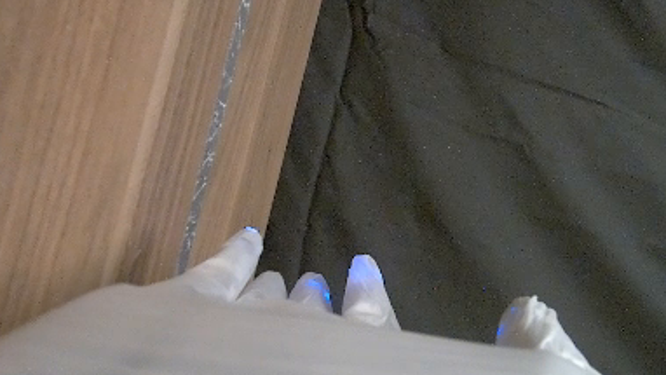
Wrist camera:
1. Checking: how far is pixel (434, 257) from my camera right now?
52.6 cm
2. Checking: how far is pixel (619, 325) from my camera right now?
51.8 cm
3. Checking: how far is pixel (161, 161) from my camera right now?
21.4 cm
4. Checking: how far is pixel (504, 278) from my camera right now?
52.4 cm
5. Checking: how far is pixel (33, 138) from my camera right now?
13.0 cm
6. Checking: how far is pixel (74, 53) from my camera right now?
14.2 cm
